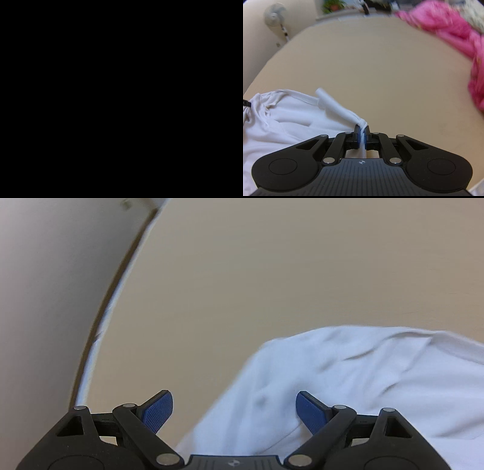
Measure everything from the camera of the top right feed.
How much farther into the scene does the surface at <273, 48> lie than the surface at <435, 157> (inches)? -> 56.6
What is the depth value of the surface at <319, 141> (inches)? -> 3.0
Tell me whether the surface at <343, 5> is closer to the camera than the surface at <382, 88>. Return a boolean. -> False
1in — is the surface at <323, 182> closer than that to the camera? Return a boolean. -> False
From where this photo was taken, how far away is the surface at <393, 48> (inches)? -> 17.1
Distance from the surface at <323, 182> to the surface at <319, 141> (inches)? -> 1.6
